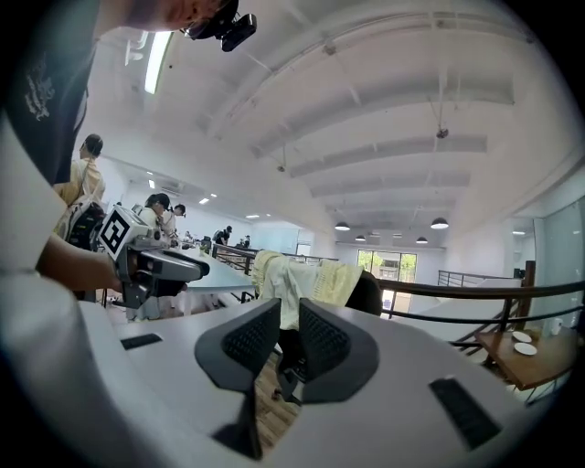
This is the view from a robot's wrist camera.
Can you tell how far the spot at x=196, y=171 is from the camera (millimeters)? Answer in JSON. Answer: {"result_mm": 2728}
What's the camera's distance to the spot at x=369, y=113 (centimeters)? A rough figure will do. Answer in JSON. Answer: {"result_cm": 186}
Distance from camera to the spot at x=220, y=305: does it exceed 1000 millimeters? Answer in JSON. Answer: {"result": true}
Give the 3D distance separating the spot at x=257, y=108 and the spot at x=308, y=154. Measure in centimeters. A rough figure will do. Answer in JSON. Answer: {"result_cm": 194}
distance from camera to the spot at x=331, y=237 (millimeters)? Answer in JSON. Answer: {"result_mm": 7693}
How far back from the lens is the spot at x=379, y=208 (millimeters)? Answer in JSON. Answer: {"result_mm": 5190}
